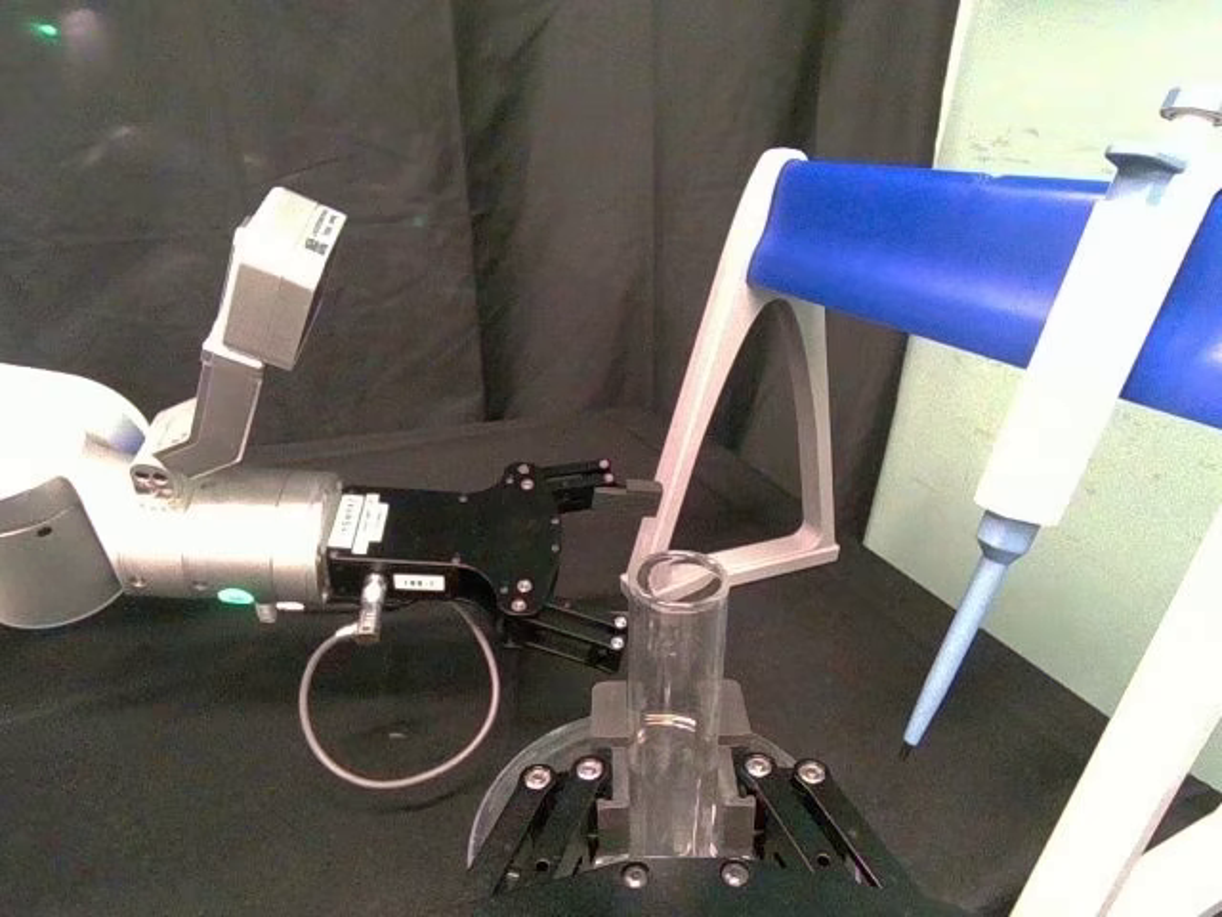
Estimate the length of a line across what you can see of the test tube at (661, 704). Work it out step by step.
Real size ≈ 1.6 cm
Edges: (629, 704), (718, 704)
Size in the image = 718 − 629 = 89 px
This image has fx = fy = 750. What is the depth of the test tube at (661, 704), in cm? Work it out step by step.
Depth = focal length × real size ÷ size in the image = 750 × 1.6 ÷ 89 = 13.5 cm
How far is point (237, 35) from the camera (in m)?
0.585
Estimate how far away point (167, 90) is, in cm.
58.6
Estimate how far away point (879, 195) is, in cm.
34.9
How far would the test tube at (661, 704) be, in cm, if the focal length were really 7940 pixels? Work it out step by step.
Depth = focal length × real size ÷ size in the image = 7940 × 1.6 ÷ 89 = 142.7 cm
